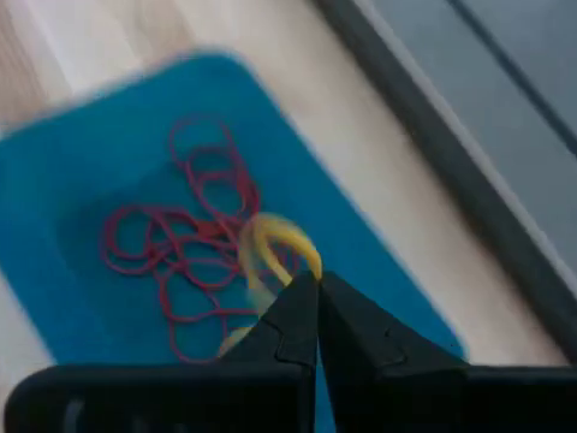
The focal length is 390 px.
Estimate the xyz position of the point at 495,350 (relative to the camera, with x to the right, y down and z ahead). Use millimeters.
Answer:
(124, 81, 235)

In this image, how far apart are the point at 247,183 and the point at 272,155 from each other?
0.034 m

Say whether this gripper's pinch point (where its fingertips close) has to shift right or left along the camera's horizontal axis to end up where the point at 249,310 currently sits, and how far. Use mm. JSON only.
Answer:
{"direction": "left", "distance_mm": 28}

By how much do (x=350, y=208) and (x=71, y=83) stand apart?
18.4 centimetres

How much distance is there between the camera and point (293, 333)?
0.069 meters

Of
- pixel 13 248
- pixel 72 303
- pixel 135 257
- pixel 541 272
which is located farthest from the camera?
pixel 541 272

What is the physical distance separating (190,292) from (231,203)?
0.177ft

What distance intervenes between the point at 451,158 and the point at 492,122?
1.440 meters

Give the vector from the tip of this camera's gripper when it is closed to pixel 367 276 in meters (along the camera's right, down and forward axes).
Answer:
(0.029, 0.009, 0.076)

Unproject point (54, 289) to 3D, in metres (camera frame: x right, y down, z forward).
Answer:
(-0.101, 0.031, 0.164)

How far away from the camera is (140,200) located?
0.687ft

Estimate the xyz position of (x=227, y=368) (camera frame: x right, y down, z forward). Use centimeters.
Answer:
(-0.6, 1.4, 3.5)

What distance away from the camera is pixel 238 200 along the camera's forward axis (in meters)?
0.221

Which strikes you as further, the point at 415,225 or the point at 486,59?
the point at 486,59

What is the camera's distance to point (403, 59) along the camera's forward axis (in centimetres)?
27.7

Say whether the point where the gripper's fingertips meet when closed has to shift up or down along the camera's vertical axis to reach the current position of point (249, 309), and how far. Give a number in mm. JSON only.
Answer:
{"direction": "down", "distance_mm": 30}

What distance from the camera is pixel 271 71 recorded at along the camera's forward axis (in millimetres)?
265

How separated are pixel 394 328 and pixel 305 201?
12.7cm

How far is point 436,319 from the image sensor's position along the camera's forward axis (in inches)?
6.41

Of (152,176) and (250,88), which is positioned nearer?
(250,88)

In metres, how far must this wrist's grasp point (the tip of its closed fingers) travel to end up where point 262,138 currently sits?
0.107

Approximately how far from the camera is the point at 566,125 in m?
1.581

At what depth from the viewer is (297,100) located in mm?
263

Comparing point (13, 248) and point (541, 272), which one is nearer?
point (13, 248)

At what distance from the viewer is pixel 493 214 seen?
25.2cm

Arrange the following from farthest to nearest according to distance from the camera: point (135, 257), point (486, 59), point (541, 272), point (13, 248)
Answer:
point (486, 59) > point (541, 272) > point (135, 257) > point (13, 248)

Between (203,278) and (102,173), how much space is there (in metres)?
0.074
